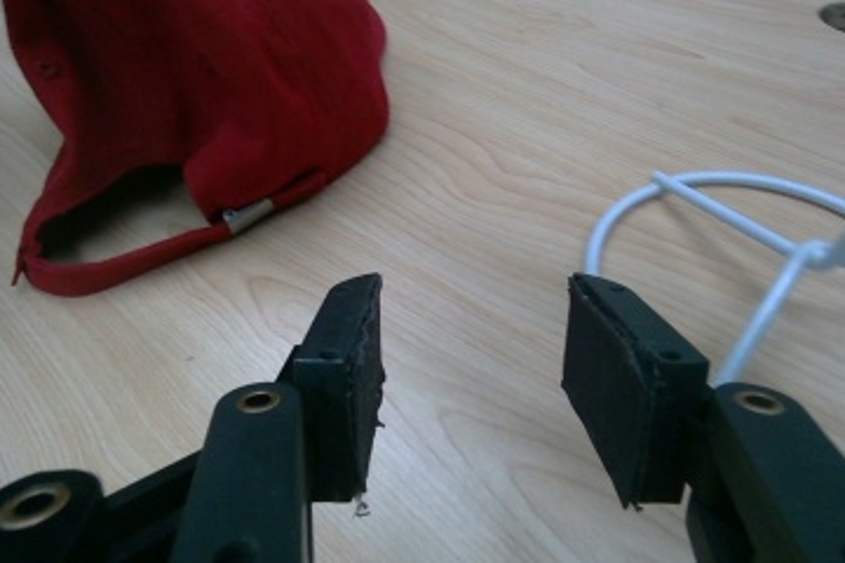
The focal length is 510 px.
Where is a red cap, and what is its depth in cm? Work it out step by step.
Pixel: (226, 87)
Edge pixels: (62, 147), (379, 136)
Size in the image = √((379 − 62)² + (147 − 136)²) = 317 px
Actual size ≈ 13.3 cm
Distance from the camera = focal length × actual size ÷ size in the image = 510 × 13.3 ÷ 317 = 21.4 cm
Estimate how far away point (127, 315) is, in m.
0.201
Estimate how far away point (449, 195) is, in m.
0.236
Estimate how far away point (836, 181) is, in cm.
23.1
